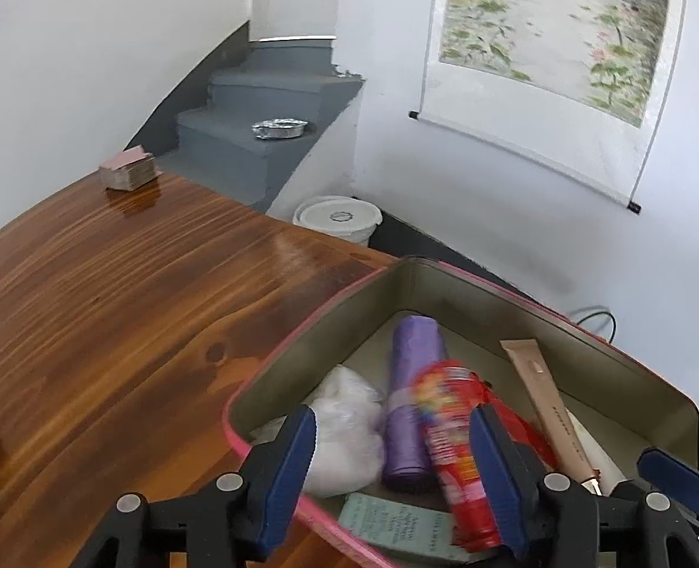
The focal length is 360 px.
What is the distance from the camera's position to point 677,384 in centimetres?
77.1

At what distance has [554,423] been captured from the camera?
0.17m

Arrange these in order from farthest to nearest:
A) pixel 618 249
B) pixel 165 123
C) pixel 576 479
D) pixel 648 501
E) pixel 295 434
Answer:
pixel 165 123, pixel 618 249, pixel 576 479, pixel 295 434, pixel 648 501

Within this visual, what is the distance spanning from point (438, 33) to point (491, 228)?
2.265ft

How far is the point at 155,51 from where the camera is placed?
133.3 centimetres

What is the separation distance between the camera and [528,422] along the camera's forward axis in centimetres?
19.5

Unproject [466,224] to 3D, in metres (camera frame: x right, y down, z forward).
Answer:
(0.406, -0.217, 1.213)

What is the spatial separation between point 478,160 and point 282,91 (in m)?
0.82

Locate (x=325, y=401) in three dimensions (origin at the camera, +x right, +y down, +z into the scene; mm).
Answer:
(-13, 61, 180)

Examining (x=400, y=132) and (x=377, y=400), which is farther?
(x=400, y=132)

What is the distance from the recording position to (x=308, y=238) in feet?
1.22

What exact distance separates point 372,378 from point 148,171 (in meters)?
0.50

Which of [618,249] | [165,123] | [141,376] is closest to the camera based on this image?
[141,376]

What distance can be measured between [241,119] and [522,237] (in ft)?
4.11

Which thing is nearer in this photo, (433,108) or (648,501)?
(648,501)

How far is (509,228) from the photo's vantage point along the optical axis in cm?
109.1

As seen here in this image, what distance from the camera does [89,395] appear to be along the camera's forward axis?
21.4 cm

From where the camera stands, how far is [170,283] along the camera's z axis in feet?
1.03

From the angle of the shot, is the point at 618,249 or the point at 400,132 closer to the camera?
the point at 618,249

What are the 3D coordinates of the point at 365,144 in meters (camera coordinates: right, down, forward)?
(0.052, -0.566, 1.385)

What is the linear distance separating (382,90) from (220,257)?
3.707 ft

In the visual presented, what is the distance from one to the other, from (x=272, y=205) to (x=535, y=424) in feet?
4.15

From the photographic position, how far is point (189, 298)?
29.8cm
